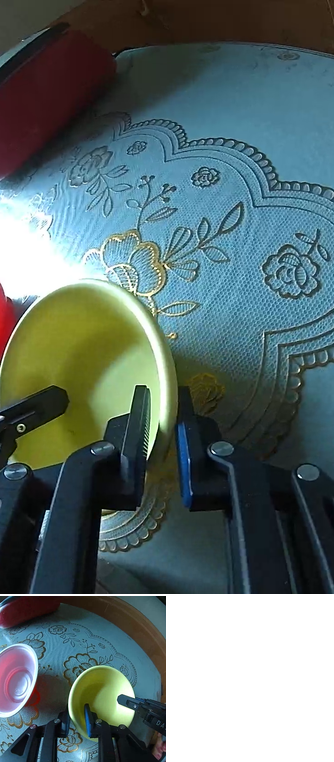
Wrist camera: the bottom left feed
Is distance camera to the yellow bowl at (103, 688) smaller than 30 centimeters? yes
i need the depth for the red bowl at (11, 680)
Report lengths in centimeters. Approximately 11.0 centimeters.
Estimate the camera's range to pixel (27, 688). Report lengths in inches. Roughly 4.7 inches from the viewpoint.
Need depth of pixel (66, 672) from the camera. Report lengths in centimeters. Roughly 15.0 centimeters.
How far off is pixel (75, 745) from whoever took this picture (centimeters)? Maybe 10.4 centimeters.
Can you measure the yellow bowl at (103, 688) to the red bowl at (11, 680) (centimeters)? Roughly 18.6 centimeters in a straight line.
